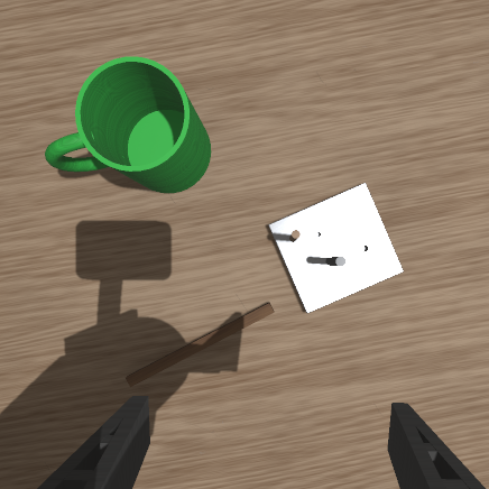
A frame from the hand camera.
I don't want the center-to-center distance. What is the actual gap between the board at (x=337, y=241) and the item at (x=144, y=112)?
approximately 6 cm

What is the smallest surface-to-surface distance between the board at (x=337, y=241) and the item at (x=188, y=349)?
approximately 2 cm

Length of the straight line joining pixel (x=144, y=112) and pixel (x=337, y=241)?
approximately 18 cm

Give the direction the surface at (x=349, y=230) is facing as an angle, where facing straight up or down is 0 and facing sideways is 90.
approximately 0 deg

